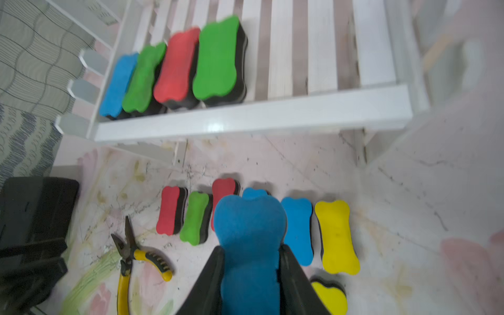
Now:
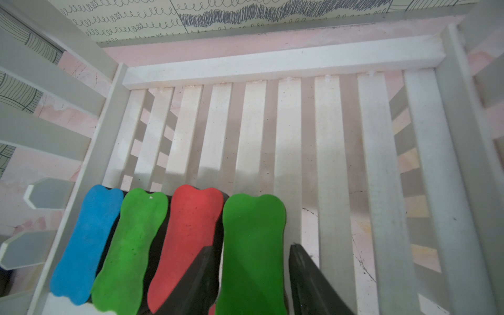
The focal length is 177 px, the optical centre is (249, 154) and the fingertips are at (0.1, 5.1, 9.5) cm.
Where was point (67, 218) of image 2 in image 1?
[106, 79]
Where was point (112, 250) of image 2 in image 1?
[133, 80]
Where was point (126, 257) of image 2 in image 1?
[141, 80]
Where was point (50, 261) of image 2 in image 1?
[98, 103]
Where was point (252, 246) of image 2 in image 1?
[216, 45]
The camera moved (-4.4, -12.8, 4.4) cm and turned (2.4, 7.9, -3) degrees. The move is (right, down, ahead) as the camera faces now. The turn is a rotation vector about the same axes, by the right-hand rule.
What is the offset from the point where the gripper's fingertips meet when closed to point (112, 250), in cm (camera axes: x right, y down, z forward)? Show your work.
Match in image 1: (133, 80)
Lens distortion: small
With the camera's turn undone = (133, 80) rotated by (-2.4, -7.9, 3) degrees = (101, 74)
Disparity in y = 74 - 250 = -176 px
Pixels from centre = 74 - 154 = -80 px
Depth = (focal length · move down - pixels from centre · move ahead) / disparity = (177 · (-12.8) - (-80) · 4.4) / (-176) = (-2265.6 - (-352)) / (-176) = -1913.6 / (-176) = 10.9 cm
Right of the camera ≈ -8.5 cm
Down from the camera ≈ 5.6 cm
Offset = (right, down, depth) - fingertips = (-8.5, 5.6, 10.9) - (0.1, 5.1, 9.5) = (-8.6, 0.5, 1.4) cm
Is that point where the fingertips would close? no
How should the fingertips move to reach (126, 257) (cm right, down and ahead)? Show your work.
Match in image 1: (141, 80)
Lens distortion: small
With the camera's turn undone = (141, 80) rotated by (-2.4, -7.9, 3) degrees = (111, 75)
Disparity in y = 75 - 257 = -182 px
Pixels from centre = 75 - 154 = -79 px
Depth = (focal length · move down - pixels from centre · move ahead) / disparity = (177 · (-12.8) - (-79) · 4.4) / (-182) = (-2265.6 - (-347.6)) / (-182) = -1918 / (-182) = 10.5 cm
Right of the camera ≈ -7.3 cm
Down from the camera ≈ 5.7 cm
Offset = (right, down, depth) - fingertips = (-7.3, 5.7, 10.5) - (0.1, 5.1, 9.5) = (-7.4, 0.6, 1.0) cm
Is that point where the fingertips would close? no
